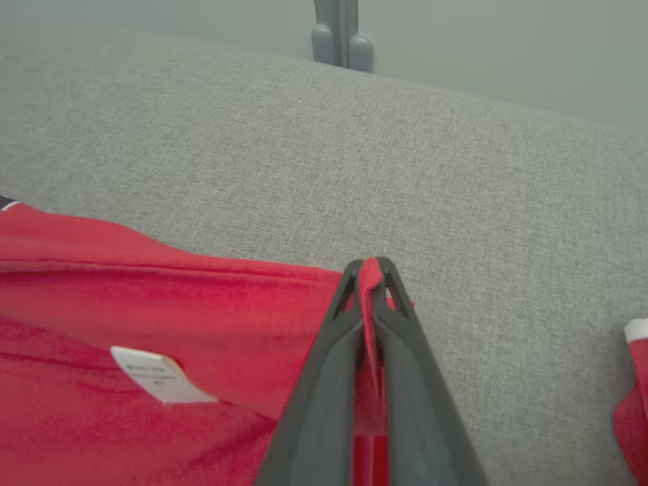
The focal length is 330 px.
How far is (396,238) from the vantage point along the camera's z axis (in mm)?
181

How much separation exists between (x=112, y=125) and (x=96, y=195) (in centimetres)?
6.6

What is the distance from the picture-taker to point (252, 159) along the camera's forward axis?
218mm

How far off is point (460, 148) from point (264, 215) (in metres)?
0.137

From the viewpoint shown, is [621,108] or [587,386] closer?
[587,386]

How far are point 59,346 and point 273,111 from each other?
18.6cm

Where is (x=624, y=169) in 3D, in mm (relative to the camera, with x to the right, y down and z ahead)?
(205, -50, 203)

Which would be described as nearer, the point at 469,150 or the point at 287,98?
the point at 469,150

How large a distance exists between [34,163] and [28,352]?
140mm

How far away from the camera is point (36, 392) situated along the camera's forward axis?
14.9 cm

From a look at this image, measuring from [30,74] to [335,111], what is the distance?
0.267 meters

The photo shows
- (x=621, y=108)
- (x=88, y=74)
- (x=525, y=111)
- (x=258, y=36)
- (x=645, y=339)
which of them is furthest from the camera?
(x=258, y=36)

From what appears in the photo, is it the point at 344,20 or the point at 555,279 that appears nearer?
the point at 555,279

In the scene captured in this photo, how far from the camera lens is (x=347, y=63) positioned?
1.878 ft

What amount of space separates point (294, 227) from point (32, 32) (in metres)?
0.377

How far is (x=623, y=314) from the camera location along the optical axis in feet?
0.492

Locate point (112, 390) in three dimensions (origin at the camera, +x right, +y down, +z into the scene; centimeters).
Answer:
(-8.9, 6.3, 14.7)

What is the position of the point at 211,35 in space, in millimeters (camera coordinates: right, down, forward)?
(-212, -394, 641)

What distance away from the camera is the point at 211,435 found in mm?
136

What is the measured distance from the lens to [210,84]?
0.882 feet

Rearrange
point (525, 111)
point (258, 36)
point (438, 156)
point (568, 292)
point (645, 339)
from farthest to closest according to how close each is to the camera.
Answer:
point (258, 36), point (525, 111), point (438, 156), point (568, 292), point (645, 339)

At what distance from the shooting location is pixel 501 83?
0.488m

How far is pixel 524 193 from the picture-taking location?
0.634ft
